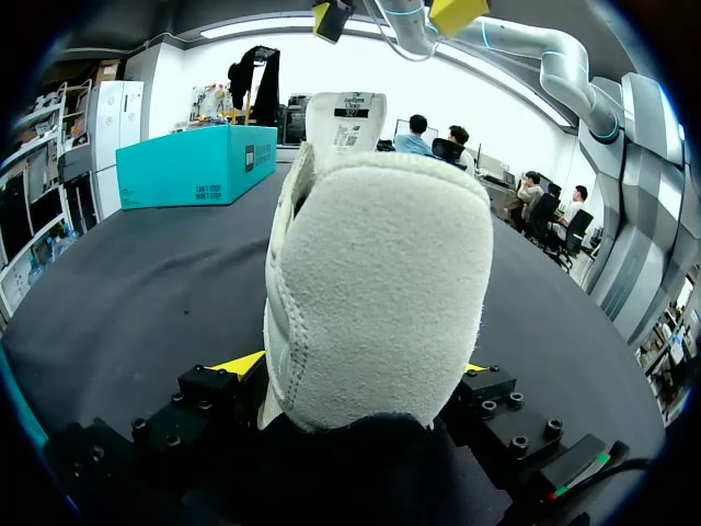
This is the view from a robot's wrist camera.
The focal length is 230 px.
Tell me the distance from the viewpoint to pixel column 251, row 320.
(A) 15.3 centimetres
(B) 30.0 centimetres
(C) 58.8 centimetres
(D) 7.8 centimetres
A
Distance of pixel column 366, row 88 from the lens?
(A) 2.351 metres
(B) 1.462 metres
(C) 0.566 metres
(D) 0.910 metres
A
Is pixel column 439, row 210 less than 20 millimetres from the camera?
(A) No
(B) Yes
A
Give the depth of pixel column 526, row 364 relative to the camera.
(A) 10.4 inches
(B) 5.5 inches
B
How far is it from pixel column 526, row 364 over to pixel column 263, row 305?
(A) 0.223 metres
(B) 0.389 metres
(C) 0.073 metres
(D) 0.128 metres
A
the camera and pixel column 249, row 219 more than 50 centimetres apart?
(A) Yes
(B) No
B
